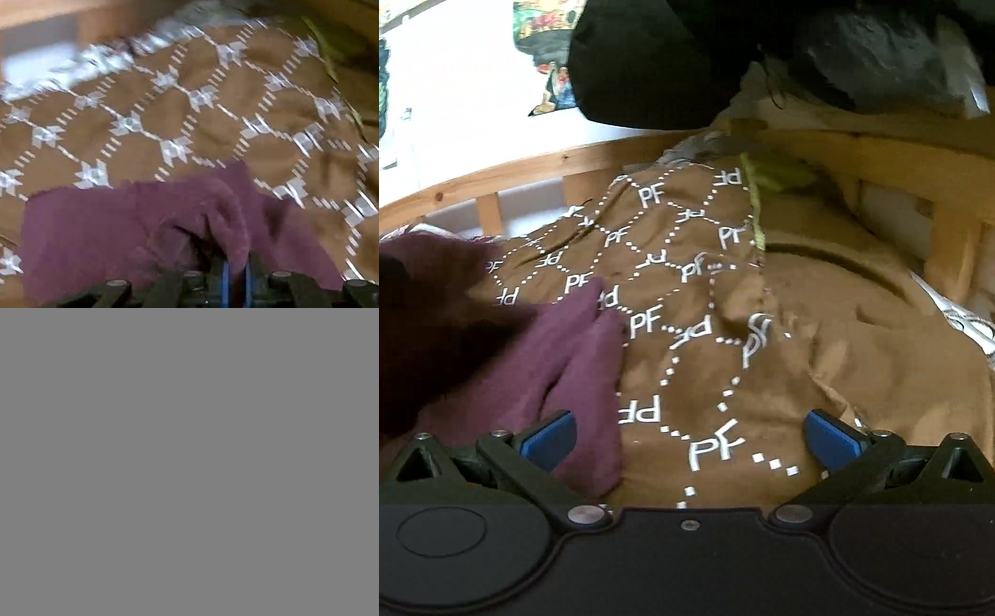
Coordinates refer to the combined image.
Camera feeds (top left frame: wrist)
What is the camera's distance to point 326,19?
49.3 centimetres

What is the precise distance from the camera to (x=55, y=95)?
0.444m

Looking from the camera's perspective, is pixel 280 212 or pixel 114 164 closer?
pixel 280 212

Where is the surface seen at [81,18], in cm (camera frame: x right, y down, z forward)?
(-19.2, -23.4, 55.5)

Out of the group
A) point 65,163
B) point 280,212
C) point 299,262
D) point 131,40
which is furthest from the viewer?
point 131,40

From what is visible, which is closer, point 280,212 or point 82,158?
point 280,212

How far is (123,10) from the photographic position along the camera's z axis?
22.81 inches

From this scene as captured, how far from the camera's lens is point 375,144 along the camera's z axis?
1.211 ft

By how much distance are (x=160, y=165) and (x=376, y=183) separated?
235 millimetres

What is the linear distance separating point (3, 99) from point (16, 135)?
0.098 meters

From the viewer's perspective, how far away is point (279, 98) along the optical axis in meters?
0.423

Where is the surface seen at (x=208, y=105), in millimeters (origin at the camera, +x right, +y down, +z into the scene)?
(23, -61, 429)

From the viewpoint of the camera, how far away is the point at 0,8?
0.471 metres

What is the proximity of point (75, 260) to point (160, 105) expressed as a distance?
0.218 meters

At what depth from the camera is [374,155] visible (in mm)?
324

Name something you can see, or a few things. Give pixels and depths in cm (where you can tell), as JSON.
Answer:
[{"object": "brown patterned blanket", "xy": [121, 92], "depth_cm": 43.4}, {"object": "maroon cloth", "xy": [83, 238]}]

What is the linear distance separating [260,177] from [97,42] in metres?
0.397

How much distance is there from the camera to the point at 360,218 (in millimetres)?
306
